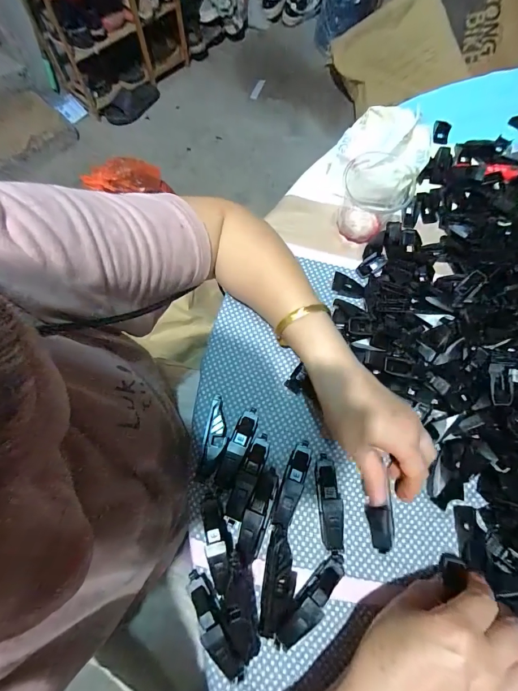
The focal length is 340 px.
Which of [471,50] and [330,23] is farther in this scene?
[330,23]

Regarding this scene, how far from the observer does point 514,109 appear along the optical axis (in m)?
0.477

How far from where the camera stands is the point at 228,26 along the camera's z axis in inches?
75.44

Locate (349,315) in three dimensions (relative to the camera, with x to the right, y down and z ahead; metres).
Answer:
(0.097, -0.032, 0.359)

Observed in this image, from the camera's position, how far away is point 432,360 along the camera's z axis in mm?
334

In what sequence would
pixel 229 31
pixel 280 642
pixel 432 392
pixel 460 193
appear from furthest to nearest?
pixel 229 31 → pixel 460 193 → pixel 432 392 → pixel 280 642

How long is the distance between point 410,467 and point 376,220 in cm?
28.3

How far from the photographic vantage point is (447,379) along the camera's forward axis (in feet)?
1.084

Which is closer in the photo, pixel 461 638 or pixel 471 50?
pixel 461 638

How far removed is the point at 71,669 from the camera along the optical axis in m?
0.236

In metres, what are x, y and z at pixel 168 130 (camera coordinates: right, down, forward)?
(-0.482, -1.143, 1.782)

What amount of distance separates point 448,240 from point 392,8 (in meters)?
1.754

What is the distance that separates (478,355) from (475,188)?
0.740ft

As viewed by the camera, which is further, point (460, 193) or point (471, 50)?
point (471, 50)

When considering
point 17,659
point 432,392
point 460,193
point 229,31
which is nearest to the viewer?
point 17,659

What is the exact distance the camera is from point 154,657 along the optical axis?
15.46 inches

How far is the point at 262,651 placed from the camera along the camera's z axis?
0.892 feet

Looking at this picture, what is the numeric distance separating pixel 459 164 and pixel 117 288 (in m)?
0.456

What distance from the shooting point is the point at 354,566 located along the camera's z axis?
0.290 meters

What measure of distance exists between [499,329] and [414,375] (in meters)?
0.104

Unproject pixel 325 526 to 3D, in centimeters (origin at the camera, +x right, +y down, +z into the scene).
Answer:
(6.0, 16.2, 30.1)

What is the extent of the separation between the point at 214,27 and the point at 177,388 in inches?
93.32

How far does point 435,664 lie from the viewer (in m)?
0.207
